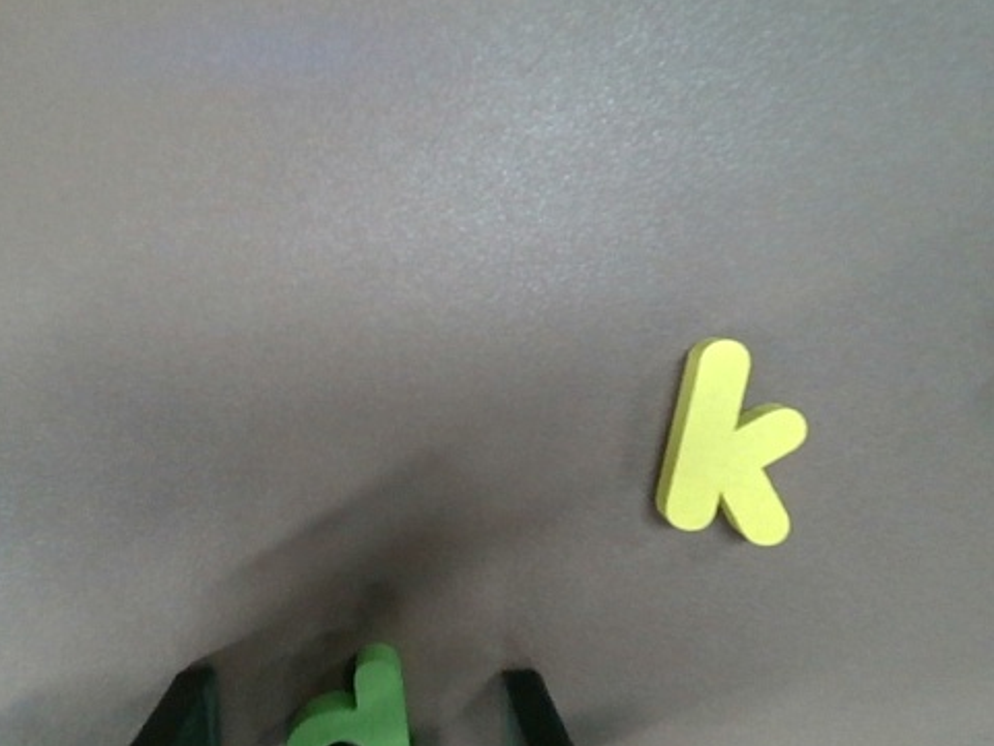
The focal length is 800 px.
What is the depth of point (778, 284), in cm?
13.9
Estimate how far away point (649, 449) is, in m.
0.144
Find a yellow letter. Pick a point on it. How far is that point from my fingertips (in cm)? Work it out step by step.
Where the fingertips would meet: at (358, 703), depth ≈ 16.4 cm
Yellow letter: at (722, 449), depth ≈ 13.7 cm
Forward = object depth − fingertip depth = 13.7 − 16.4 = -2.7 cm
Right of the fingertips ≈ 6.4 cm
Down from the fingertips ≈ -5.3 cm
Straight-line distance = √(forward² + right² + down²) = √((-2.7)² + 6.4² + (-5.3)²) = 8.7 cm
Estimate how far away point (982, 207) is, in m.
0.136
